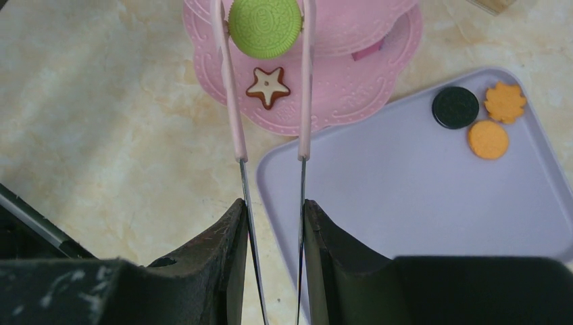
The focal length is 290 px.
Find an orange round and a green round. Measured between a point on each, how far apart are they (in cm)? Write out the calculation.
Orange round: at (488, 138), depth ~ 31.2 cm
Green round: at (265, 20), depth ~ 14.3 cm
Offset in the image plane ~ 23.1 cm
Depth offset = 31.2 - 14.3 = 16.9 cm
Distance = sqrt(offset in the image plane**2 + depth offset**2) = sqrt(23.1**2 + 16.9**2) = 28.6 cm
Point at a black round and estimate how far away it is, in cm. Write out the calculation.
Pixel: (456, 104)
Opposite edges: (432, 107), (478, 107)
Apparent span = 478 - 432 = 46 px
Actual span ~ 4.7 cm
Depth = focal length * actual span / apparent span = 290 * 4.7 / 46 = 29.6 cm
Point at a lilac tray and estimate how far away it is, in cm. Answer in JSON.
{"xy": [424, 200], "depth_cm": 31.9}
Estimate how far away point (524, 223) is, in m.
0.311
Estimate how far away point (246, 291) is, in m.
0.325
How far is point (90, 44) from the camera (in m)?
0.355
